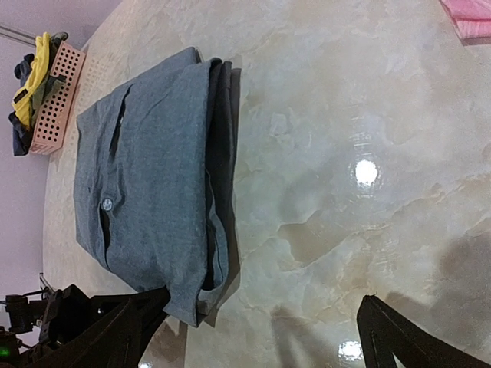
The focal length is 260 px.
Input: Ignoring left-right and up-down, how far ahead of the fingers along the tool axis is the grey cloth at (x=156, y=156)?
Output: 12.5 cm in the pointing direction.
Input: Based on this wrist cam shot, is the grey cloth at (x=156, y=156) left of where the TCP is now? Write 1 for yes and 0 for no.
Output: 1
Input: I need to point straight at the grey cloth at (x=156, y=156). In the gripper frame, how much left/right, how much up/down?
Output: Move 7.2 cm left and 2.3 cm up.
